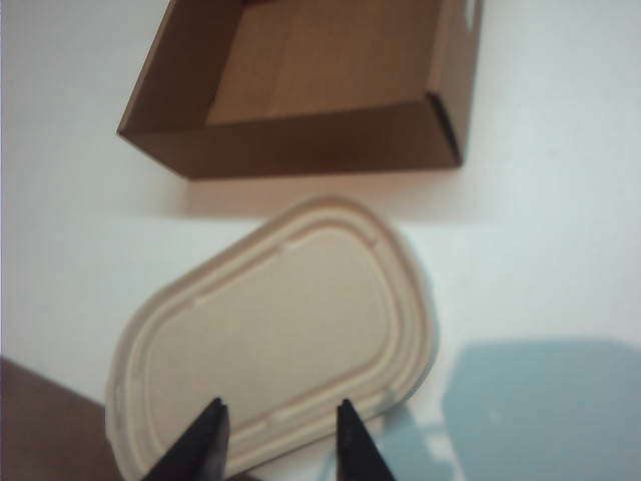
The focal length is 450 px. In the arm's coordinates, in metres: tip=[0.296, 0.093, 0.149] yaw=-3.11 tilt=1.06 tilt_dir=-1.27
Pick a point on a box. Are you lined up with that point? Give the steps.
Box: pixel (301, 84)
Going straight down, the gripper lands at: (433, 441)
Error right in the image ≈ -0.072 m
Error up in the image ≈ 0.228 m
Image right, in the arm's axes = (cos(yaw), sin(yaw)) = (cos(-3.11), sin(-3.11)) = (-1.000, -0.032)
Image up, in the arm's axes = (-sin(yaw), cos(yaw)) = (0.032, -1.000)
Move = error right × image right + error up × image up = -0.072 × (-1.000, -0.032) + 0.228 × (0.032, -1.000) = (0.079, -0.226) m
New position = tip + move = (0.296, 0.093) + (0.079, -0.226) = (0.375, -0.133) m
Length of the move = √(0.079² + (-0.226)²) = 0.239 m
Lined up (within 0.02 m)? 0.239 ≥ 0.02, so no
